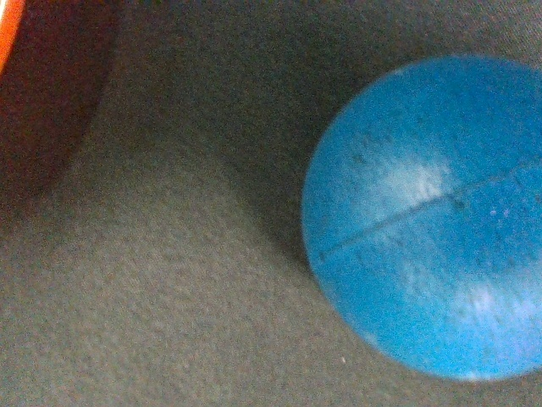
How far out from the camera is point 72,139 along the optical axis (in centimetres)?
14.0

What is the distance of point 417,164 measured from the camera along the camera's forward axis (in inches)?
3.19

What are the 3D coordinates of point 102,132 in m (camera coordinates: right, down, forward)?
(-0.046, -0.019, 0.140)

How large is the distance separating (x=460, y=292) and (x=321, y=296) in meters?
0.062

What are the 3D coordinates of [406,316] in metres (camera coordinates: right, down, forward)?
(0.022, 0.019, 0.085)

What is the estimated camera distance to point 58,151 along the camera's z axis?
140mm

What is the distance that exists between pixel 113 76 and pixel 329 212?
0.262 ft

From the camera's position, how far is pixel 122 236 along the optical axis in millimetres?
140

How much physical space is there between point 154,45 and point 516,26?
96mm

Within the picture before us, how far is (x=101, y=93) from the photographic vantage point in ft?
0.460

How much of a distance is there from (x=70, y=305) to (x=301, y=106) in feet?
0.270

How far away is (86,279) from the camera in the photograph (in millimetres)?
140

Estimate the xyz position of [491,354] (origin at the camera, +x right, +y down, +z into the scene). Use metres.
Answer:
(0.036, 0.024, 0.084)

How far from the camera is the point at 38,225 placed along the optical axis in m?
0.140

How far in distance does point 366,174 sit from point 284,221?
2.16 inches

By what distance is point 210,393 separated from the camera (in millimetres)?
139

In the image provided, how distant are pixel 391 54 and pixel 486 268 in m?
0.078

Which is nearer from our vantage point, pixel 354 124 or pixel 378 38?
pixel 354 124

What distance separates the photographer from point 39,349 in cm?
14.0

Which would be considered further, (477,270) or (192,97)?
(192,97)

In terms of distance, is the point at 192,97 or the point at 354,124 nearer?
the point at 354,124
